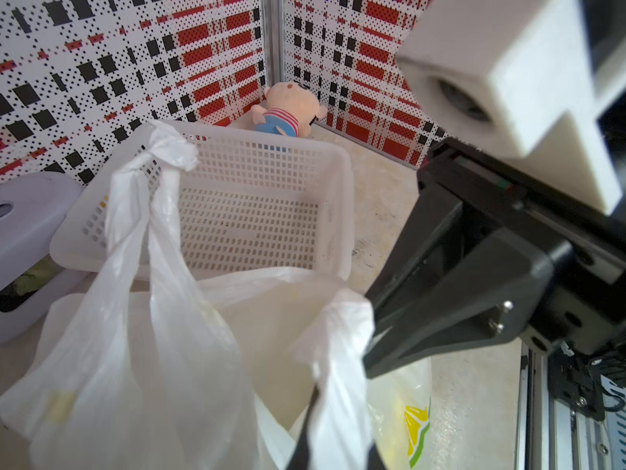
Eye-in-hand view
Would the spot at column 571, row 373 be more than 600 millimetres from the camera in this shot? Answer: no
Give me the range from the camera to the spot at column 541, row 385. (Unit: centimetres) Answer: The spot at column 541, row 385 sits about 36 centimetres away.
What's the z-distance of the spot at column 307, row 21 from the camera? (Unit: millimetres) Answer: Approximately 601 millimetres.
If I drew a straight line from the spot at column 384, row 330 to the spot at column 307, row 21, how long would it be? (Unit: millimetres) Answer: Roughly 696 millimetres in a straight line.
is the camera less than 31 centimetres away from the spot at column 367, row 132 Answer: no
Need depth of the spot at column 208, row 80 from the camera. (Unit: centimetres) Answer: Approximately 58 centimetres.
